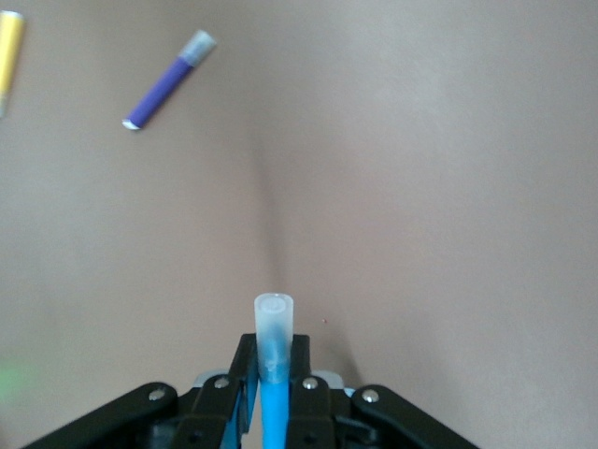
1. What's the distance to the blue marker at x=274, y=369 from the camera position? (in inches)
5.7
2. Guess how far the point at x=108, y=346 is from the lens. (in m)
0.422
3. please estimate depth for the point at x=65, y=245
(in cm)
44.0
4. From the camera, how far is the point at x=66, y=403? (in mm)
443
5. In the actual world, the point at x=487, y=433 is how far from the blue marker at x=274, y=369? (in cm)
25.9
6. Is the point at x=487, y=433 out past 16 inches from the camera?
Nope
